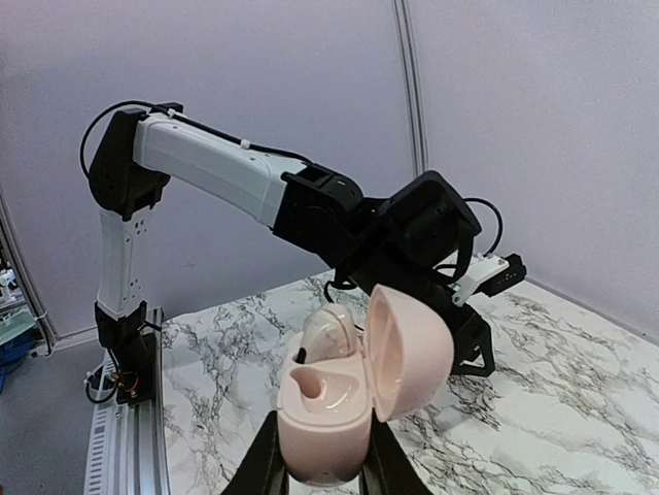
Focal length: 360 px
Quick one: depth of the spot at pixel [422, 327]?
73 mm
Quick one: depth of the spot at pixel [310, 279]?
802 mm
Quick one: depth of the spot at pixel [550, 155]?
551 mm
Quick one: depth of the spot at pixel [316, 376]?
81 mm
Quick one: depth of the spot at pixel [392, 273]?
310 mm
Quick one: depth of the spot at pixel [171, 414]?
451 mm
